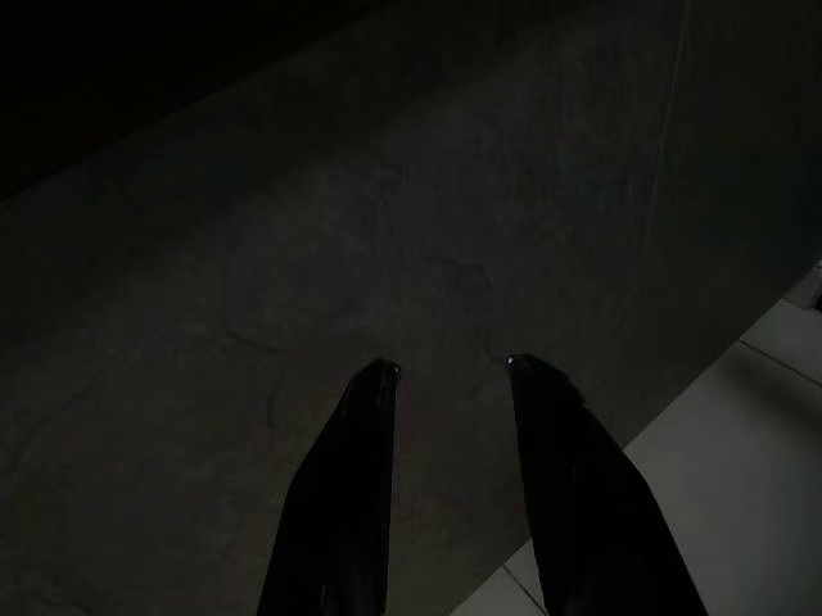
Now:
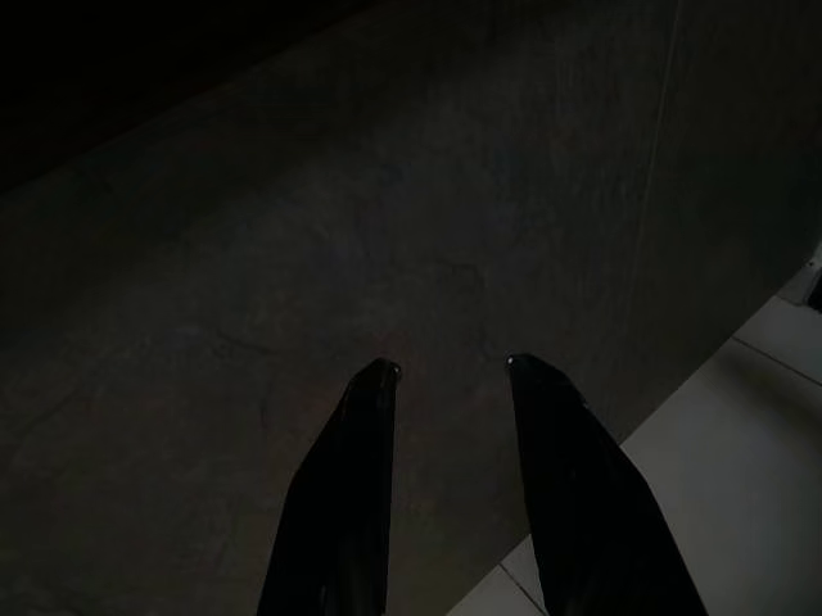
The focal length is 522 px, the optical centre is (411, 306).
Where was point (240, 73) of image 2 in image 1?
[250, 74]
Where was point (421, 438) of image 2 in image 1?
[426, 438]
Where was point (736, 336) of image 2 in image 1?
[743, 339]
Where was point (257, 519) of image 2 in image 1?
[262, 517]
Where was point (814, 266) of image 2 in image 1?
[821, 269]
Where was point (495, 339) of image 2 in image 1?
[500, 340]
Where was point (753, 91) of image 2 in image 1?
[761, 93]
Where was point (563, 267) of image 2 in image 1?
[569, 268]
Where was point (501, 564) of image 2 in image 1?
[505, 565]
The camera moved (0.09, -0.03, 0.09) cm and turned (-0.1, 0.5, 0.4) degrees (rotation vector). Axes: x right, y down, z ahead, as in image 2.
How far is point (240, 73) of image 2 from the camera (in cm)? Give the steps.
Same point in image 1: (250, 74)
Lens distortion: small
Without the rotation = (250, 74) rotated by (0.1, -0.5, -0.4) degrees = (243, 73)
Parallax in x = 243 - 240 = 3 px, too small to triangulate
Estimated depth ≈ 16.7 cm
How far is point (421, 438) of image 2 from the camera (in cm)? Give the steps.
Same point in image 1: (426, 438)
Lens distortion: small
Without the rotation = (426, 438) rotated by (0.1, -0.5, -0.4) degrees = (422, 437)
Parallax in x = 422 - 421 = 1 px, too small to triangulate
Estimated depth ≈ 36.8 cm
